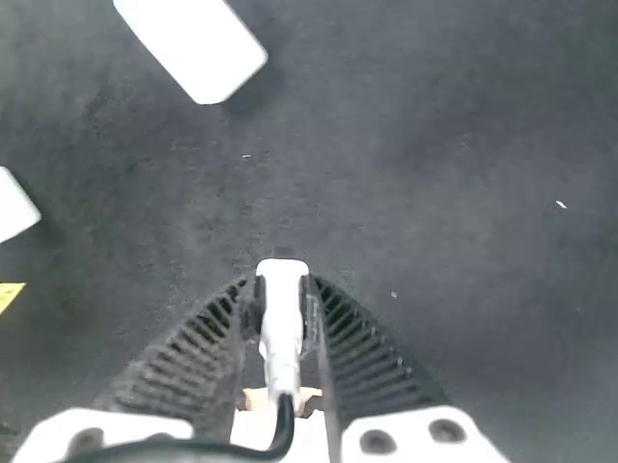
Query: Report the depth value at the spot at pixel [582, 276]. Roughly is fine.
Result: Roughly 0.21 m
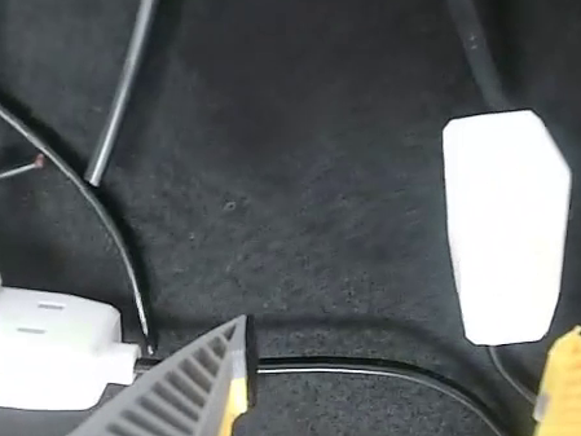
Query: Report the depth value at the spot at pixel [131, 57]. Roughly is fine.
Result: Roughly 0.15 m
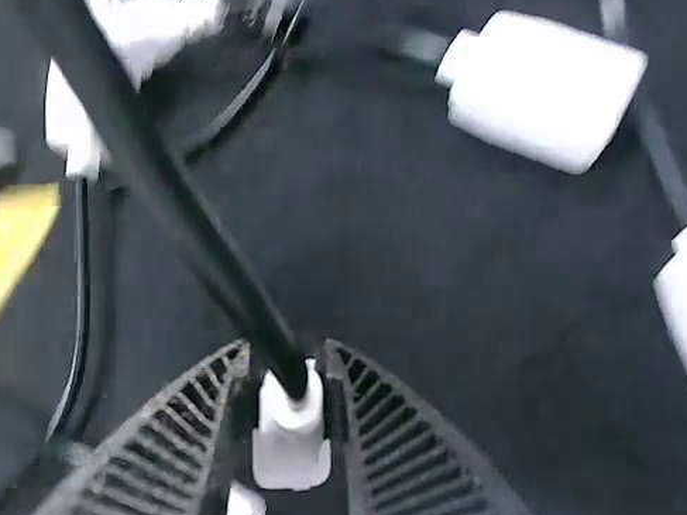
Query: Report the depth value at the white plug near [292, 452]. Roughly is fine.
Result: Roughly 0.12 m
